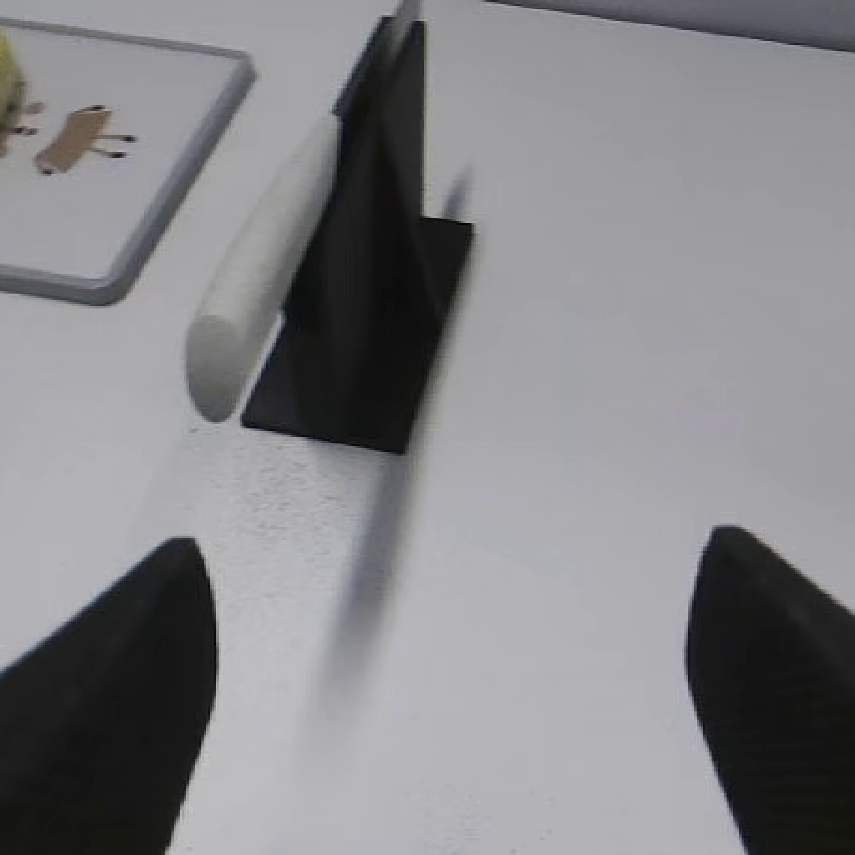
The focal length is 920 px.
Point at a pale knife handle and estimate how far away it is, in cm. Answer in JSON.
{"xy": [246, 295], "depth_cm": 26.9}
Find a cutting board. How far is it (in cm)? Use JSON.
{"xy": [59, 210], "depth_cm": 49.2}
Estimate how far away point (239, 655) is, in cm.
35.4
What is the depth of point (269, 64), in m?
0.592
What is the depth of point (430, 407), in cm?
42.9
